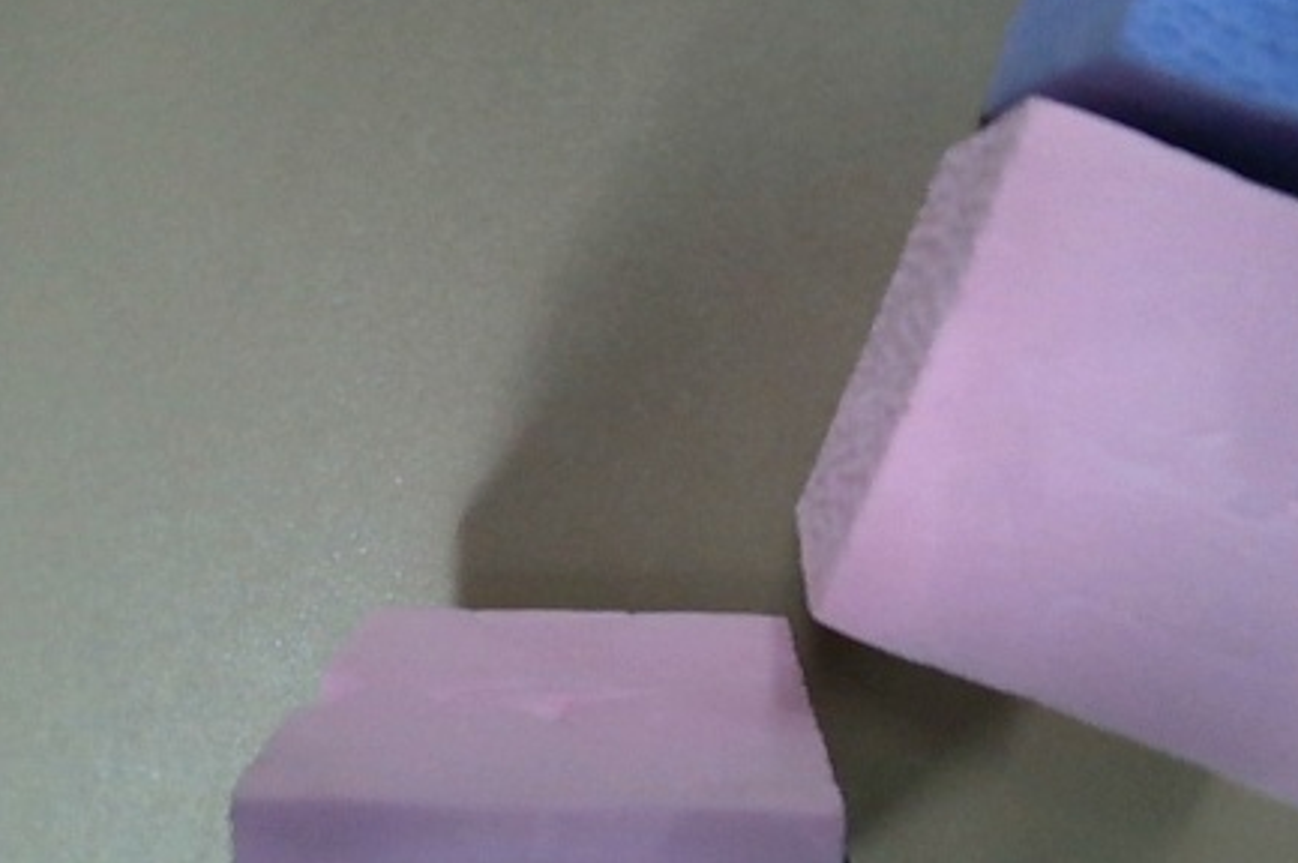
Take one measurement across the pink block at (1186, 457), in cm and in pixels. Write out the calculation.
True span ~ 5.7 cm
Opposite edges: (1089, 718), (1283, 199)
Span in pixels = sqrt((1283 - 1089)**2 + (718 - 199)**2) = 554 px
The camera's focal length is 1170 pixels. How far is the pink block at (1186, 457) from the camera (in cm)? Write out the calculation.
Distance from the camera = focal length * true span / span in pixels = 1170 * 5.7 / 554 = 12.0 cm
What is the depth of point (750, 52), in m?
0.172
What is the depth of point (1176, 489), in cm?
12.0
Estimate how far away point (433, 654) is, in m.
0.157
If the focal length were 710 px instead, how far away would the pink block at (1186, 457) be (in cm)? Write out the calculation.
Distance from the camera = focal length * true span / span in pixels = 710 * 5.7 / 554 = 7.3 cm
